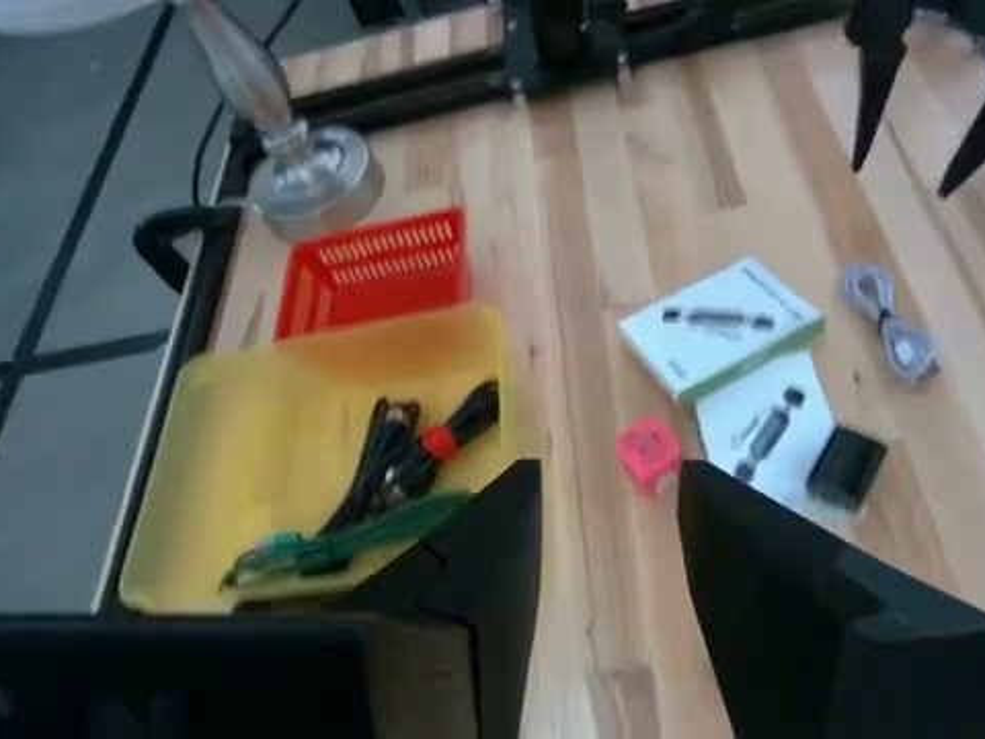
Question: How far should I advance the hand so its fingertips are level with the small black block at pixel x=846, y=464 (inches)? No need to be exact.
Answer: 9 inches

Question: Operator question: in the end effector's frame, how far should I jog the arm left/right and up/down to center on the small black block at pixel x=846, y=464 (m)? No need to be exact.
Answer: 0.15 metres to the right, 0.12 metres down

